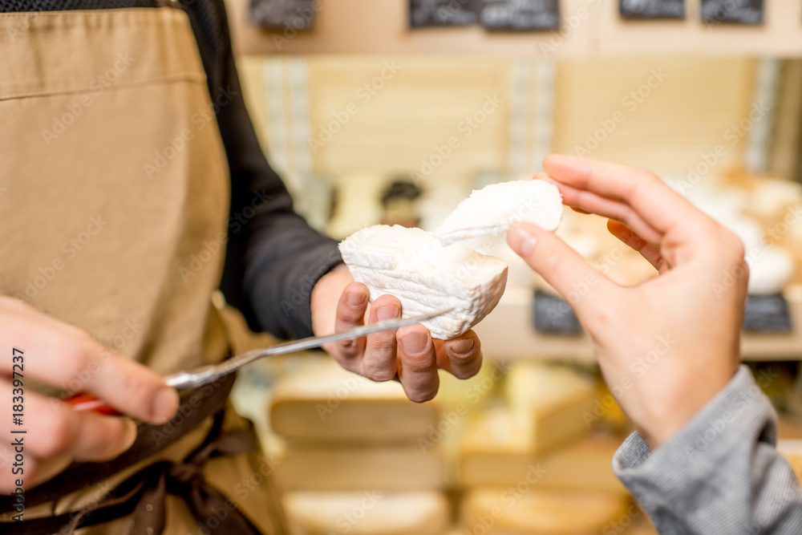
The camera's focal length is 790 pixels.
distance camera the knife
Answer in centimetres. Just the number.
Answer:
39.8
